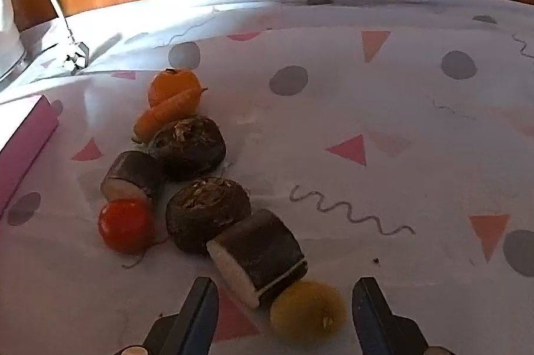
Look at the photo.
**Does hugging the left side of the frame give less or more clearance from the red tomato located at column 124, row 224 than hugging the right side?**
Less

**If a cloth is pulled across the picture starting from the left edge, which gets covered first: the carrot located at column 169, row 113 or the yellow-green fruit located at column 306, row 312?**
The carrot

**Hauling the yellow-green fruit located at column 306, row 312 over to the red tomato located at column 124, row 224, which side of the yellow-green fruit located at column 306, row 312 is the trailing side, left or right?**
Right

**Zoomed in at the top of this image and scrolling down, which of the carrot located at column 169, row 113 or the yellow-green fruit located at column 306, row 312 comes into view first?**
The carrot

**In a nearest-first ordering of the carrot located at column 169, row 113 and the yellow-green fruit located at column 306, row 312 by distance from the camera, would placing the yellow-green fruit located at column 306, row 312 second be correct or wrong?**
Wrong

